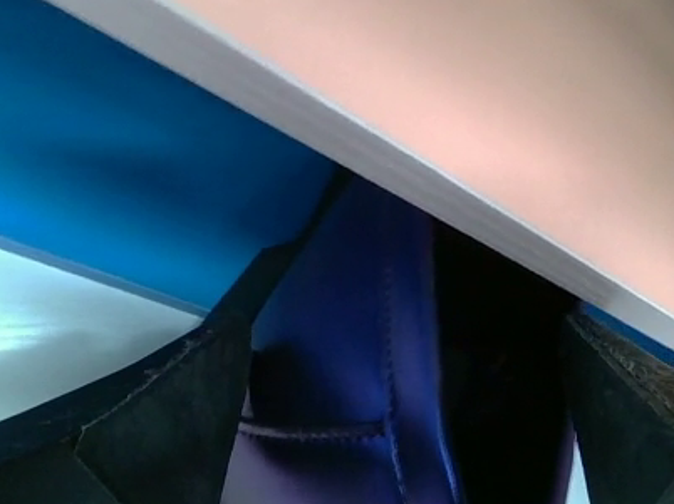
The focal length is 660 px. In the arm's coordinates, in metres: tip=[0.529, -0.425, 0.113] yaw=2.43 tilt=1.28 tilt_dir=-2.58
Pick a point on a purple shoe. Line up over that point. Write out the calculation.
Purple shoe: pixel (344, 432)
Spot straight below the gripper: (404, 328)
Error right in the picture ≈ -0.019 m
Error up in the picture ≈ -0.023 m
Picture right, in the arm's axes = (cos(yaw), sin(yaw)) = (cos(2.43), sin(2.43)) = (-0.757, 0.653)
Picture up, in the arm's axes = (-sin(yaw), cos(yaw)) = (-0.653, -0.757)
Move = error right × picture right + error up × picture up = -0.019 × (-0.757, 0.653) + (-0.023) × (-0.653, -0.757) = (0.029, 0.005) m
New position = tip + move = (0.529, -0.425) + (0.029, 0.005) = (0.558, -0.420) m
Distance to move = √(0.029² + 0.005²) = 0.029 m
Already lined up (within 0.02 m)? 0.029 ≥ 0.02, so no
